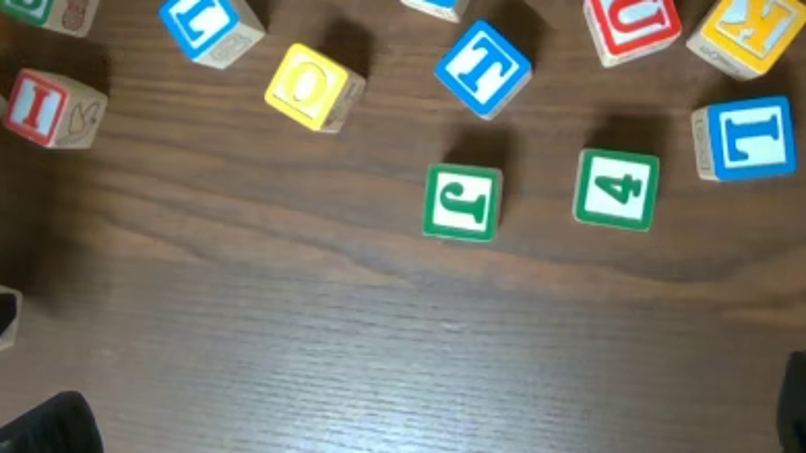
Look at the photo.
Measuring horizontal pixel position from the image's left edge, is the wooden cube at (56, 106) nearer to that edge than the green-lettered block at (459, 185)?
Yes.
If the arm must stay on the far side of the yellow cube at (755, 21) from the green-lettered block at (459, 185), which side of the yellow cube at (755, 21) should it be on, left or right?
Right.
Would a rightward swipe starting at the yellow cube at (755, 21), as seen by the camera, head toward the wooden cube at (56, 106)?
No.
